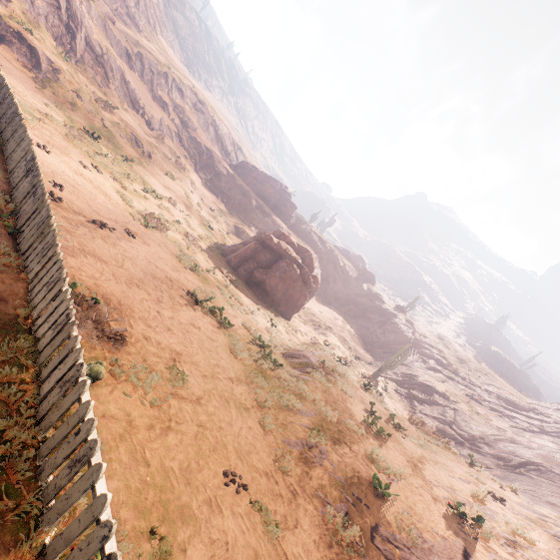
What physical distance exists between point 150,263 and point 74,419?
785 cm

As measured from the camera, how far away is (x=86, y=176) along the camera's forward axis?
1361 cm

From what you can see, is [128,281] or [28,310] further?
[128,281]

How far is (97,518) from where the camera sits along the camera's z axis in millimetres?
2593

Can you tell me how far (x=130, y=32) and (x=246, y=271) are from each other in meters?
47.1

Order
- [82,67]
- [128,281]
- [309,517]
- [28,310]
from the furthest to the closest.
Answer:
[82,67] → [128,281] → [309,517] → [28,310]

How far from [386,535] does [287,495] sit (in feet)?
8.20

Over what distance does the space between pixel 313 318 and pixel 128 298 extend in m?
31.2

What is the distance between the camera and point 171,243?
14753 mm

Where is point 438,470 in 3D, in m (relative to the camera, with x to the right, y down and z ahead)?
(5.22, 6.30, 10.36)

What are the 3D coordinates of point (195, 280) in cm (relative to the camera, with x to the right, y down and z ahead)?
(-346, 7, 1294)

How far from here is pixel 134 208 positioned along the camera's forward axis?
50.2 feet

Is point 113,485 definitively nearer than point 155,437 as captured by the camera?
Yes

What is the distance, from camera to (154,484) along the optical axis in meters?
4.14

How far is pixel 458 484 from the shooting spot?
10.1 m

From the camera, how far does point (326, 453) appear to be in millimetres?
7900

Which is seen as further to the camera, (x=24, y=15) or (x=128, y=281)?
(x=24, y=15)

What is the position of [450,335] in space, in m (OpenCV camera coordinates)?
(35.99, 11.99, 67.74)

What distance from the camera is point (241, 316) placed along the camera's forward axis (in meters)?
15.0

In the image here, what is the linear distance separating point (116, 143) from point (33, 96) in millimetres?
7250

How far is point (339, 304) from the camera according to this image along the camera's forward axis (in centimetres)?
5305

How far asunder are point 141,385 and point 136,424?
0.84 meters

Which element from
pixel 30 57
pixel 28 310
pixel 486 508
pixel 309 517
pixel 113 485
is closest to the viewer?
pixel 113 485
